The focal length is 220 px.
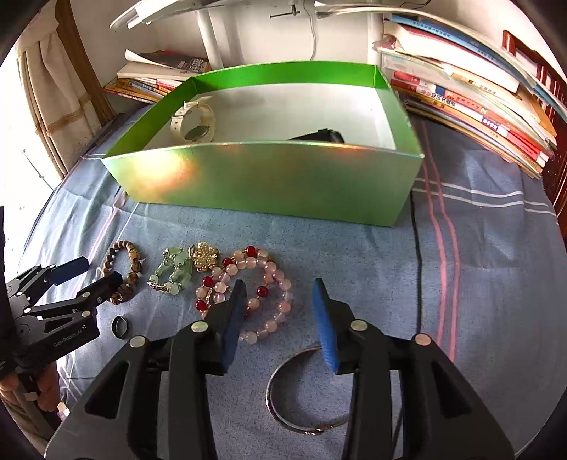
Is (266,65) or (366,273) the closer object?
(366,273)

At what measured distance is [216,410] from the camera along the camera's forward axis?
0.338 ft

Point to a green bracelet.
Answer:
(172, 272)

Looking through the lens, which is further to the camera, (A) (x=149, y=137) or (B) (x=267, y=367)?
(A) (x=149, y=137)

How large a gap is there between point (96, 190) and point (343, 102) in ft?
1.31

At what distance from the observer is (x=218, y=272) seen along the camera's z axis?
15.3 cm

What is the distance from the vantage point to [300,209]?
0.17 metres

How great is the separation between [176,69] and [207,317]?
0.51 meters

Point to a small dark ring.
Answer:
(120,327)

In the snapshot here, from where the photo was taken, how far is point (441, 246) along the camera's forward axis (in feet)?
0.46

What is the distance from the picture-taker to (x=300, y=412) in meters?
0.10

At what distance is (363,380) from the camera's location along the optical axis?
0.05 metres

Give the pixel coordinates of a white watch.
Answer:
(193, 122)

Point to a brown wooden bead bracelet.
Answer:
(122, 270)

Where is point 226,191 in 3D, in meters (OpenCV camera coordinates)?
(-0.042, -0.030, 0.167)

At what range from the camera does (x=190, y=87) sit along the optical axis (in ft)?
0.87

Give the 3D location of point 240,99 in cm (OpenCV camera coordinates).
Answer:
(-6.1, -19.9, 28.6)

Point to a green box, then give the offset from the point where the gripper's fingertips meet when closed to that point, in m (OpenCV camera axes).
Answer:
[269, 177], offset (-0.008, -0.072, 0.013)

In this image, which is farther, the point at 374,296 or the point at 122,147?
the point at 122,147

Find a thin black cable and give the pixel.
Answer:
(418, 254)

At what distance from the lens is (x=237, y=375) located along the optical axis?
11.7 centimetres

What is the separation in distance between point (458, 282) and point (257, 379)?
16.0 cm

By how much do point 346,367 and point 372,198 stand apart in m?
0.11
